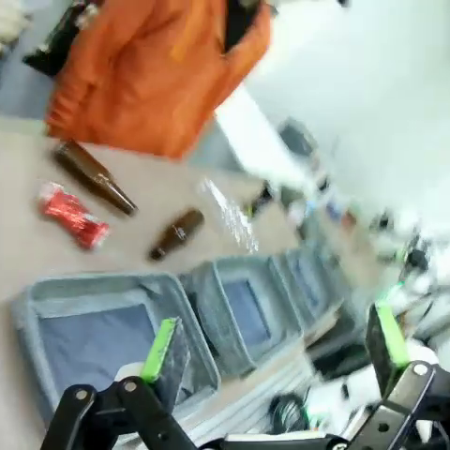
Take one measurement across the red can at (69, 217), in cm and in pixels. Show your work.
Actual span ≈ 5.1 cm
Edge pixels: (62, 226), (81, 202)
Span in the image = sqrt((81 - 62)^2 + (226 - 202)^2) = 31 px
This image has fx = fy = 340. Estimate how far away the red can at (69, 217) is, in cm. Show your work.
Distance from the camera = focal length * actual span / span in the image = 340 * 5.1 / 31 = 55.9 cm
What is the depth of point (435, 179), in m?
2.726
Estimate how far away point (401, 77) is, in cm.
267.2
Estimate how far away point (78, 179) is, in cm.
62.7
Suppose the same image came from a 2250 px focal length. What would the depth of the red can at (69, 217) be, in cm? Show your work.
Distance from the camera = focal length * actual span / span in the image = 2250 * 5.1 / 31 = 370.2 cm
